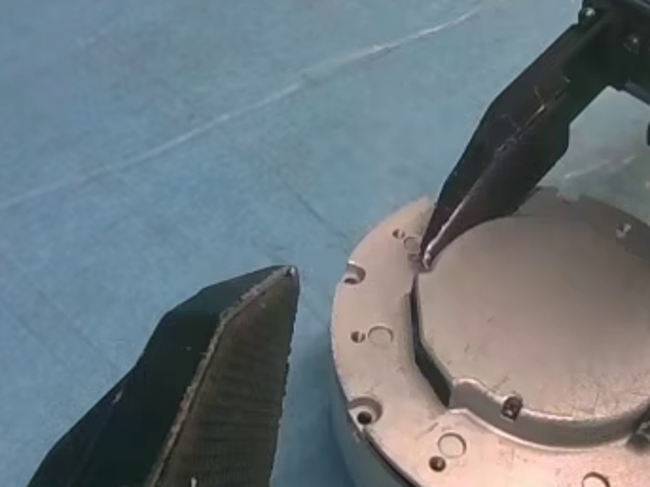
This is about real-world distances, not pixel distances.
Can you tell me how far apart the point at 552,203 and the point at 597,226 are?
0.014 metres

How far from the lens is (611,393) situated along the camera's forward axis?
14.2 cm

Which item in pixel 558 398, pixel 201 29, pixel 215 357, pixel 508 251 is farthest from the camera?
pixel 201 29

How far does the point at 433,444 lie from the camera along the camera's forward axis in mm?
143

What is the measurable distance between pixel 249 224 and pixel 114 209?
3.9 cm

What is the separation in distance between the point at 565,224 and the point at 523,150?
0.066ft

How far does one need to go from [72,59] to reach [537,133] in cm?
17.5

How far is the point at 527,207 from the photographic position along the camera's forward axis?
7.22 inches

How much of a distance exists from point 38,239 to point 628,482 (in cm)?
16.7

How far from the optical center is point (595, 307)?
0.155m

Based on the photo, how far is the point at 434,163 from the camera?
24.5 centimetres

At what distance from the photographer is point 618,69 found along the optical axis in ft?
0.596

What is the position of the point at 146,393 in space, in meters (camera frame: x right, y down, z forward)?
(-0.016, 0.014, 0.073)

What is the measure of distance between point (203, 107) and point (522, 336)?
5.89 inches

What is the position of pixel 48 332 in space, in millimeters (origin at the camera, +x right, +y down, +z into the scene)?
(-69, 23, 201)

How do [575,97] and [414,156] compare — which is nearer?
[575,97]

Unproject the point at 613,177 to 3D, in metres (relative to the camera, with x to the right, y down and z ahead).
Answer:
(0.098, -0.022, 0.244)

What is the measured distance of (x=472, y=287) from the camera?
0.527 ft

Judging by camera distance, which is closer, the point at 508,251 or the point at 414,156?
the point at 508,251

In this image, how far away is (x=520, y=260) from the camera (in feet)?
0.540

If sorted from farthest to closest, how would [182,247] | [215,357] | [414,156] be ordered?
[414,156] → [182,247] → [215,357]

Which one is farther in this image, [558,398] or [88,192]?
[88,192]

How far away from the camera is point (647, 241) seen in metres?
0.172
